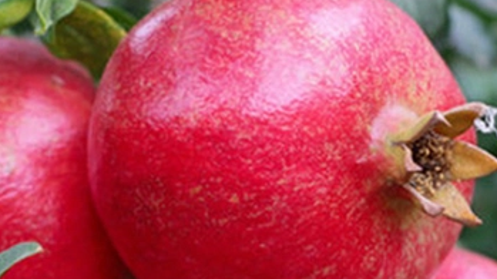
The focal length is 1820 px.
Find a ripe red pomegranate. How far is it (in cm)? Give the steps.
Location: (281, 158)
Opposite edges: (107, 67), (452, 244)
Span in the image = √((452 − 107)² + (244 − 67)²) = 388 px
Actual span ≈ 9.5 cm
Depth = focal length × actual span ÷ span in the image = 1820 × 9.5 ÷ 388 = 44.6 cm
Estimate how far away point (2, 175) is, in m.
0.468
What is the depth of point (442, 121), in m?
0.429
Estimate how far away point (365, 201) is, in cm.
44.2
